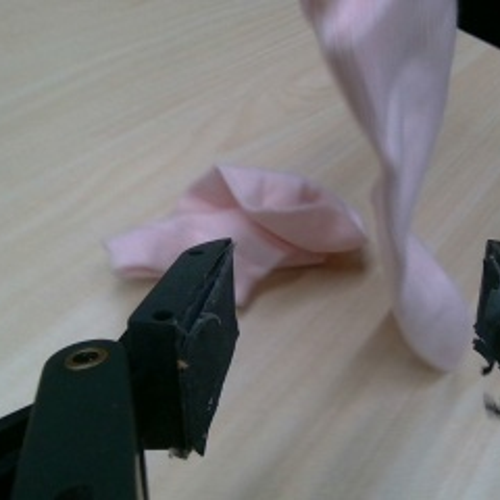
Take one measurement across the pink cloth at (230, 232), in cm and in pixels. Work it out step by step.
Physical size: about 5.3 cm
Edge pixels: (204, 177), (256, 284)
Size in the image = sqrt((256 - 204)^2 + (284 - 177)^2) = 119 px
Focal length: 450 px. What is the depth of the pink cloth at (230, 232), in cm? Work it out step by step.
Distance from the camera = focal length * physical size / size in the image = 450 * 5.3 / 119 = 20.0 cm
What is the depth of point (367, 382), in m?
0.192
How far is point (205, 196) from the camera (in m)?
0.208
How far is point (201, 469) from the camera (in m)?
0.160
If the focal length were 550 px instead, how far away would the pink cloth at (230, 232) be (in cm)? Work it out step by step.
Distance from the camera = focal length * physical size / size in the image = 550 * 5.3 / 119 = 24.5 cm
